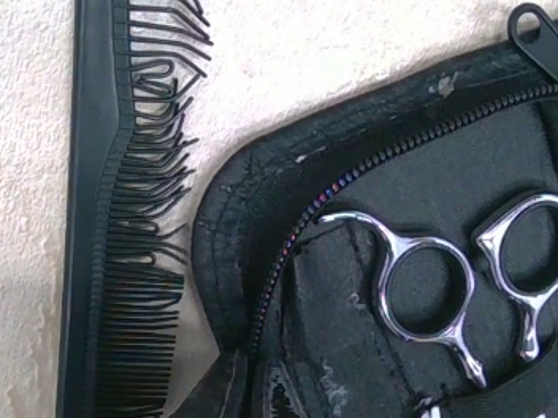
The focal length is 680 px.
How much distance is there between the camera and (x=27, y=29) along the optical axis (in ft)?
0.400

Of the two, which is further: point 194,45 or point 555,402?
point 555,402

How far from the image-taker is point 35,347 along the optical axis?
13.6 centimetres

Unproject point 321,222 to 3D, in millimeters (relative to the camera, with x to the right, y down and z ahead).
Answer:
(9, 3, 145)

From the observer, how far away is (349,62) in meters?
0.144

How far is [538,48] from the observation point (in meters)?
0.149

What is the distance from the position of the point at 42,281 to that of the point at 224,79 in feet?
0.175

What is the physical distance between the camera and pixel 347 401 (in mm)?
159

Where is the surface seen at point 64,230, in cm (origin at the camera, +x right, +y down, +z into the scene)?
(-4.2, 0.4, 13.2)

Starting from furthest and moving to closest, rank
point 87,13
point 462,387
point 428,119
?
point 462,387, point 428,119, point 87,13

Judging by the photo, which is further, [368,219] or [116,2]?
[368,219]

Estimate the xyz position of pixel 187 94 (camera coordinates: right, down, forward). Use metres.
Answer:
(-0.018, -0.022, 0.134)

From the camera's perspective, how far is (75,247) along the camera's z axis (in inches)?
5.22

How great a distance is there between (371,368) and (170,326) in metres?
0.049

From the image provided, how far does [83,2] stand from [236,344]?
75 millimetres

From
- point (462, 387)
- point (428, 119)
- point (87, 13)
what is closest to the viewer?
point (87, 13)

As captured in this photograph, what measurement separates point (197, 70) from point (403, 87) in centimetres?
4.4

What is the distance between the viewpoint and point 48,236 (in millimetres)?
132

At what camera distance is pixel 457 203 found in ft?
0.503

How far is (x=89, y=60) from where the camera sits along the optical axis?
4.95 inches

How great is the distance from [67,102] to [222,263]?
0.044 m
